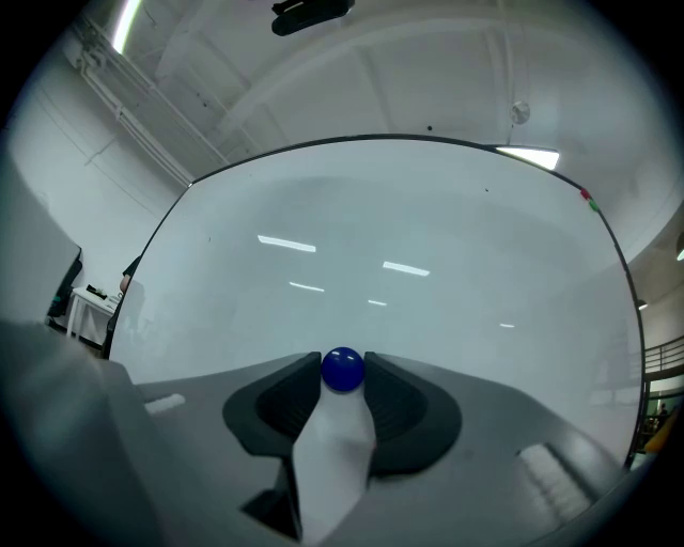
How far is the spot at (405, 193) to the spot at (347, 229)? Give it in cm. approximately 7.8 centimetres
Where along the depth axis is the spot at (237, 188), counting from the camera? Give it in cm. approximately 24.5 centimetres
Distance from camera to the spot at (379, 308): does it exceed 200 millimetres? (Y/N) N
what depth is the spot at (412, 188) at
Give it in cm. approximately 16.1 centimetres
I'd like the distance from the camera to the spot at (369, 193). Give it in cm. approximately 16.7 centimetres
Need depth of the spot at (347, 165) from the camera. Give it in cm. approximately 20.3 centimetres
